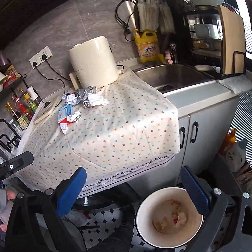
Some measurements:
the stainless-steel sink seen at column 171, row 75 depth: 63.9 centimetres
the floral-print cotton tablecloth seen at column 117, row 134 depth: 32.2 centimetres
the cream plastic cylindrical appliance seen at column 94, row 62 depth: 48.1 centimetres
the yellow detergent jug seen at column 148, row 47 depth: 62.1 centimetres
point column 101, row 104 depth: 44.8 centimetres
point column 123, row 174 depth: 46.5 centimetres
